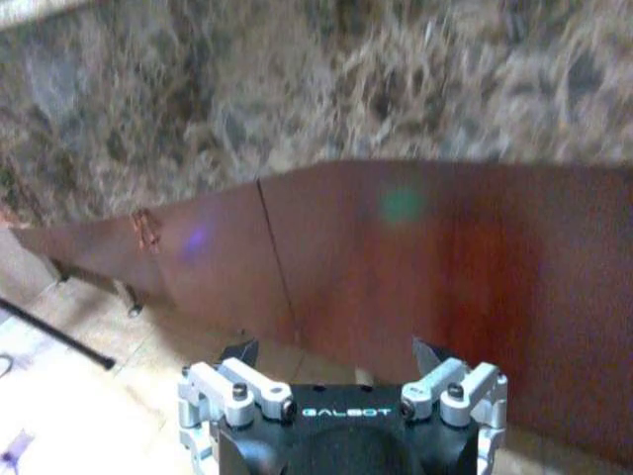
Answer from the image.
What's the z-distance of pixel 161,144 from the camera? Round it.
Approx. 40 cm.
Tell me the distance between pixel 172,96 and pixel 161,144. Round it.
Approx. 6 cm.
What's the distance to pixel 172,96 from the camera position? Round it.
Approx. 36 cm.
